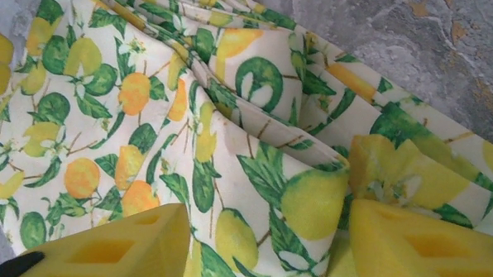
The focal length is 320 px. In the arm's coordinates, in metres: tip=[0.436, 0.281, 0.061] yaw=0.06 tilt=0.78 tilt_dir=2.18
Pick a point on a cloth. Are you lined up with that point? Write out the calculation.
Cloth: pixel (162, 89)
Where the gripper would land if lowered vertically: (269, 216)
Gap right in the image ≈ -0.068 m
Gap up in the image ≈ 0.050 m
Image right, in the arm's axes = (cos(yaw), sin(yaw)) = (cos(0.06), sin(0.06)) = (0.998, 0.060)
Image up, in the arm's axes = (-sin(yaw), cos(yaw)) = (-0.060, 0.998)
Move = gap right · image right + gap up · image up = -0.068 · (0.998, 0.060) + 0.050 · (-0.060, 0.998) = (-0.071, 0.046) m
Goal = tip + move = (0.436, 0.281) + (-0.071, 0.046) = (0.365, 0.327) m
Length of the move = √((-0.071)² + 0.046²) = 0.085 m
Lined up (within 0.02 m)? 0.085 ≥ 0.02, so no
